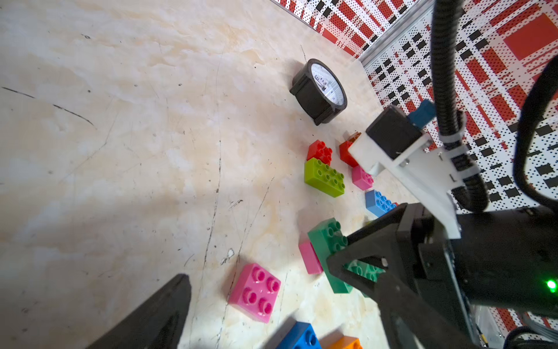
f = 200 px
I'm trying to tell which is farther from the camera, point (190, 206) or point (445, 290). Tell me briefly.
Given point (190, 206) and point (445, 290), the farther one from the lens is point (190, 206).
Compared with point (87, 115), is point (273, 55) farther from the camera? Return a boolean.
true
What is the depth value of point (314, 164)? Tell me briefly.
The range from the camera to point (314, 164) is 276 mm.
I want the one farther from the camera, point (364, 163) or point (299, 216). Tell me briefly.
Comparing point (299, 216) and point (364, 163), the more distant object is point (299, 216).
